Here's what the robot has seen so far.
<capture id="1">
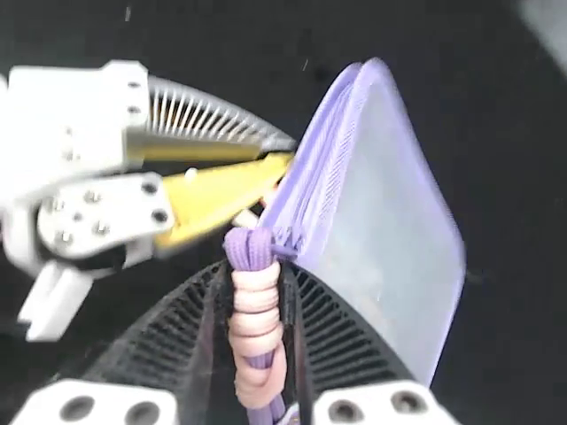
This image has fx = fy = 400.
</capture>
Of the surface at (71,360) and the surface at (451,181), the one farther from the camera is the surface at (451,181).
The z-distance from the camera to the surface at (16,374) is 25 cm.
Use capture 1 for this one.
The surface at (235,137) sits 16 cm from the camera.
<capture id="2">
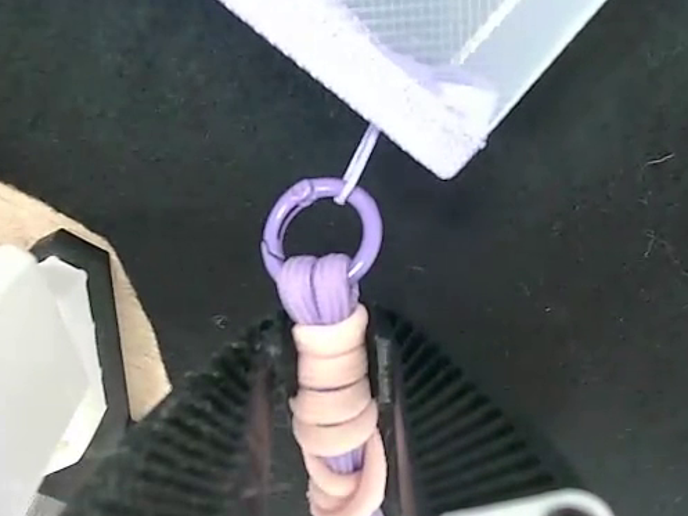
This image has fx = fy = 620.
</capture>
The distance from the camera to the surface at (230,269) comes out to 17 cm.
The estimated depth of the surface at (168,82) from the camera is 15 cm.
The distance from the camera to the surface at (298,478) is 21 cm.
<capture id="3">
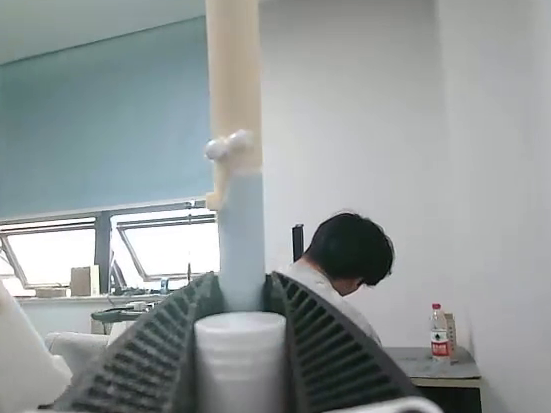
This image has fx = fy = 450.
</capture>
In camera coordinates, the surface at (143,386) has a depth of 9 cm.
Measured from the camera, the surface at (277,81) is 204 cm away.
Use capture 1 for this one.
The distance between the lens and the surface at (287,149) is 17 cm.
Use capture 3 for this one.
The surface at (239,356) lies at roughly 10 cm from the camera.
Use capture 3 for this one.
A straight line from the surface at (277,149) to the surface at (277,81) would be 31 cm long.
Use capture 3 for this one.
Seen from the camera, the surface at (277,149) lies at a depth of 201 cm.
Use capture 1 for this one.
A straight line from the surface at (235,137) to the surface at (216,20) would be 19 cm long.
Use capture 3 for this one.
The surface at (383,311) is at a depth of 175 cm.
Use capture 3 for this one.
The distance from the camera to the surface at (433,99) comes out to 179 cm.
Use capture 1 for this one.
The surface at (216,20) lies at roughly 31 cm from the camera.
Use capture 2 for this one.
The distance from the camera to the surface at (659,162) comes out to 15 cm.
